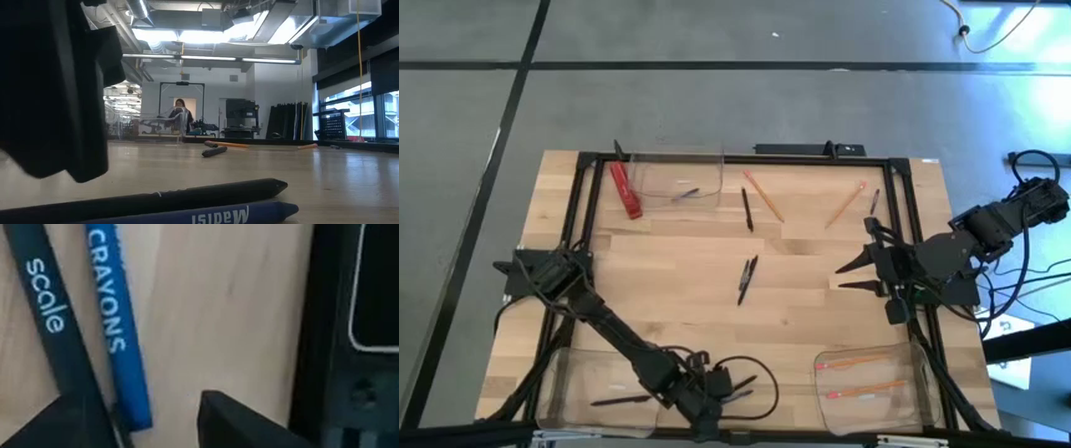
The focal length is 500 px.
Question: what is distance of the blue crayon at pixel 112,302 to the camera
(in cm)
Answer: 12.3

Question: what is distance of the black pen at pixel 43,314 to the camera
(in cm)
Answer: 11.5

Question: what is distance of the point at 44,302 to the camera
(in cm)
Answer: 11.5

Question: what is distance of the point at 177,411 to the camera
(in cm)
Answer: 13.6

